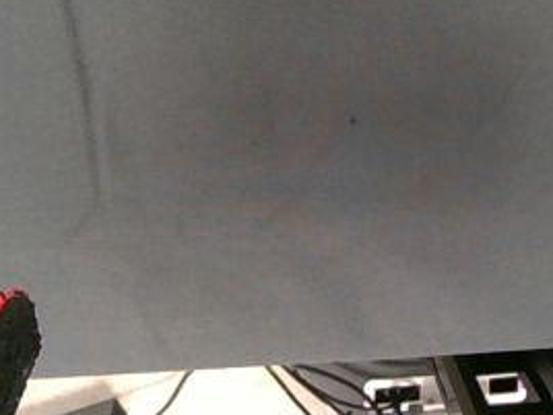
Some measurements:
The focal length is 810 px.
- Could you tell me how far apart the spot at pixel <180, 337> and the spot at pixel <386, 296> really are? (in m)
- About 0.064 metres.
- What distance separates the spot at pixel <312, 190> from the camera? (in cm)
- About 22.4 centimetres from the camera.
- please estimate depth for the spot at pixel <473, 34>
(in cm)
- The camera is 19.9 centimetres from the spot at pixel <473, 34>.
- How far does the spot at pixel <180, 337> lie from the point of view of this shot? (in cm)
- I'd estimate 25.1 centimetres.
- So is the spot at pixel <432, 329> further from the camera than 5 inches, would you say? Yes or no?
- yes
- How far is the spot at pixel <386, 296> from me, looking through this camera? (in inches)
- Its depth is about 9.6 inches.
